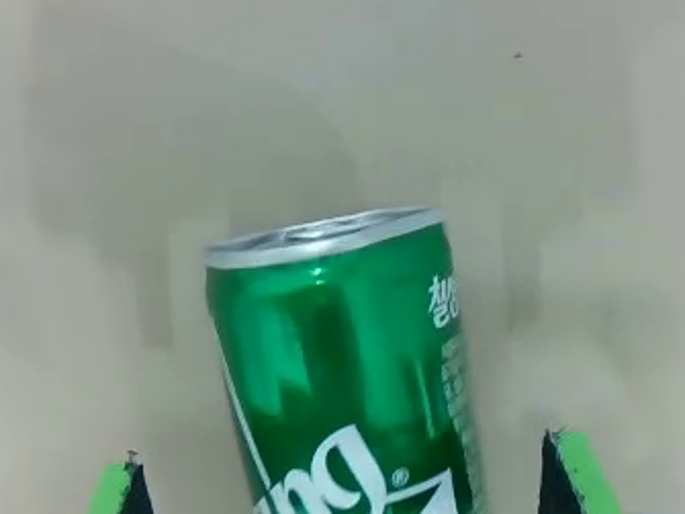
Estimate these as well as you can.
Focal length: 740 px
Relative to the camera, the green can at (354, 467) sits at a depth of 13.2 cm.
The distance from the camera to the spot at (275, 363) is 13.1 cm.
As far as I can tell, the spot at (275, 361) is 13.1 cm from the camera.
From where the picture was taken, the spot at (395, 381) is about 13.1 cm away.
Between the spot at (422, 17) and the spot at (412, 306), the lens is nearest to the spot at (412, 306).
